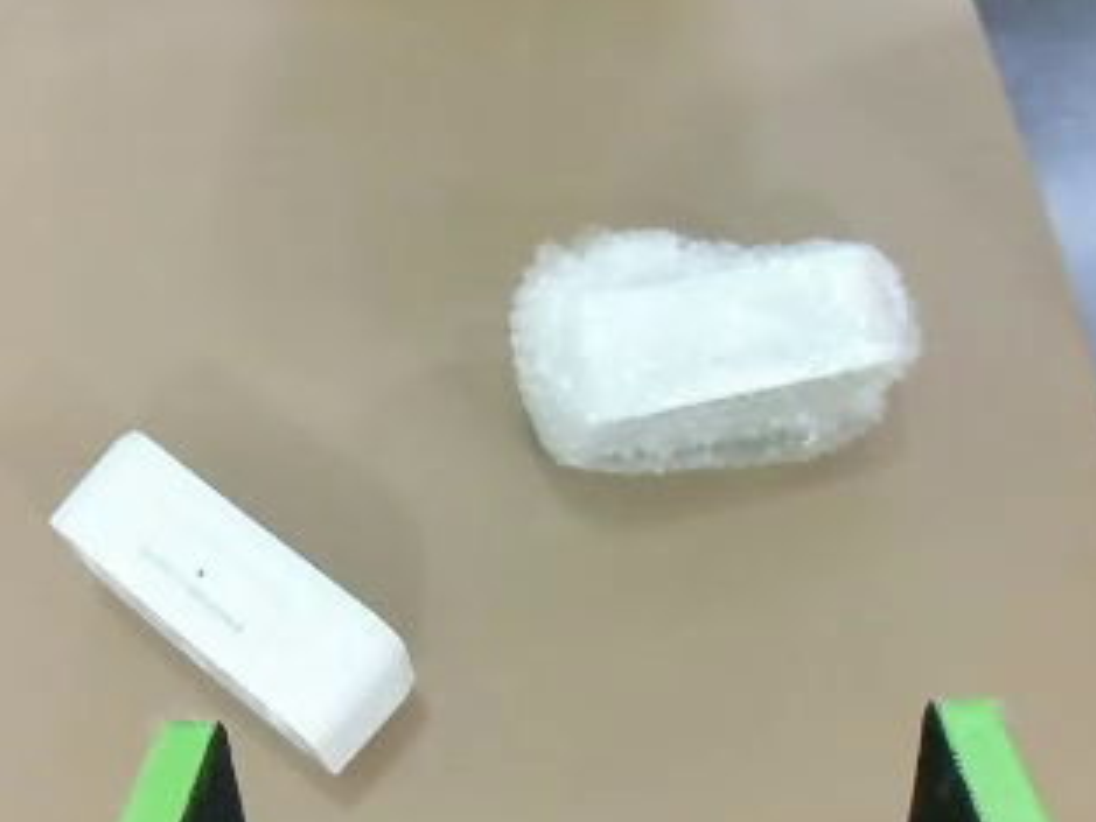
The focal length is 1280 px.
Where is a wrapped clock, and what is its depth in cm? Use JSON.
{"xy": [709, 355], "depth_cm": 46.3}
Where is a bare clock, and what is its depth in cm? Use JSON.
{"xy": [229, 596], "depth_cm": 41.7}
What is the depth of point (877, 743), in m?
0.47
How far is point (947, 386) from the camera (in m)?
0.55
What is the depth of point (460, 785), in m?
0.46
